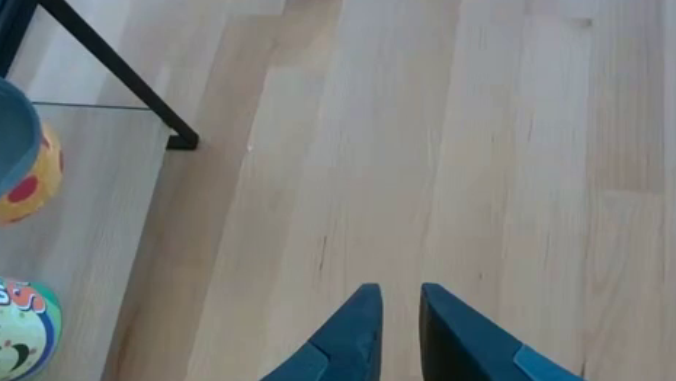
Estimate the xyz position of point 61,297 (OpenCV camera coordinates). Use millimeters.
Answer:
(-169, 66, 288)

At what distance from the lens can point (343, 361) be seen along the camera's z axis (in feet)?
0.217

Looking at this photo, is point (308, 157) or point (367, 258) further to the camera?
point (308, 157)

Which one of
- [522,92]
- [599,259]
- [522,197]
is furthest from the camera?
[522,92]

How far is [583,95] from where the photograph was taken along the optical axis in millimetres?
321

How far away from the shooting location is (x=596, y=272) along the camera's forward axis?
277mm

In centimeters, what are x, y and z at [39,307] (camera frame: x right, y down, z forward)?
(-16.8, 6.6, 26.5)

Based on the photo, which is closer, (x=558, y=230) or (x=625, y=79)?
(x=558, y=230)

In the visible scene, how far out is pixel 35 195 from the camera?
0.702 feet

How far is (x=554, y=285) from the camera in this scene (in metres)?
0.279

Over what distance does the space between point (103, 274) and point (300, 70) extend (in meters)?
0.202

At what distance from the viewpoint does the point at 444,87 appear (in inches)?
13.53

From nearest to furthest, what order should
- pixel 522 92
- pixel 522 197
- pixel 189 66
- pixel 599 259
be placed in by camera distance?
pixel 599 259 < pixel 522 197 < pixel 522 92 < pixel 189 66

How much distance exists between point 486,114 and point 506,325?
0.475 ft

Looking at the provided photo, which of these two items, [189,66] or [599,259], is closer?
[599,259]

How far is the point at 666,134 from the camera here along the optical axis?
0.984 ft

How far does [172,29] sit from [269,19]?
0.086 meters

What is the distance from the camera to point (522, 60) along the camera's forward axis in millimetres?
340

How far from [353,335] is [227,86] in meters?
0.335

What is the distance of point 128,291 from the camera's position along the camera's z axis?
329 mm

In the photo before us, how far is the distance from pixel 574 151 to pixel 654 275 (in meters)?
0.091

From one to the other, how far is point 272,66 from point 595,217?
25.8cm

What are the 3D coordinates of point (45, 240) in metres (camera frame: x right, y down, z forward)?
(-0.187, 0.033, 0.305)
